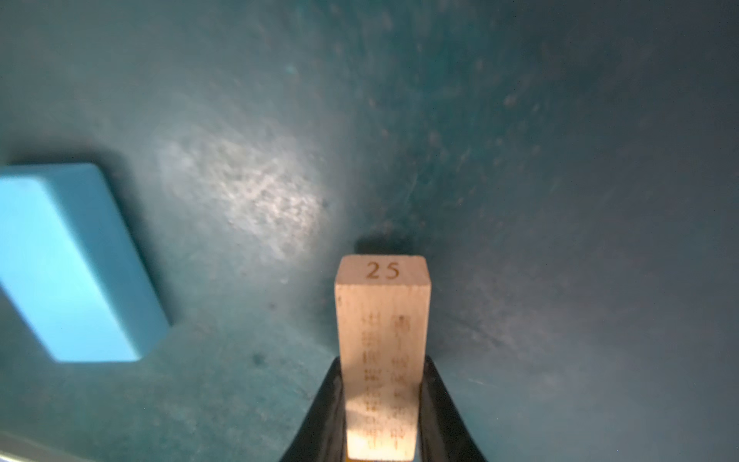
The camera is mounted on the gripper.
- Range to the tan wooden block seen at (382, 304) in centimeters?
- The estimated depth of the tan wooden block seen at (382, 304) from the camera is 6.9 centimeters.
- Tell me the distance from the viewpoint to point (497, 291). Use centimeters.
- Seen from the camera, point (497, 291) lies at a depth of 8.9 centimeters.
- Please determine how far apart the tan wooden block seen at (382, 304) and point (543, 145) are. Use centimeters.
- The tan wooden block seen at (382, 304) and point (543, 145) are 5.9 centimeters apart.
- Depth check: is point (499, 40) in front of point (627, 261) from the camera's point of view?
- yep
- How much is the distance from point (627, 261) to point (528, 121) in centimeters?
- Straight-line distance, point (627, 261) to point (528, 121): 5.7 centimeters.
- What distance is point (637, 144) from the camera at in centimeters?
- The estimated depth of point (637, 144) from the camera is 7.0 centimeters.
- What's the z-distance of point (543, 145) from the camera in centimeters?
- The camera is separated from point (543, 145) by 7.1 centimeters.
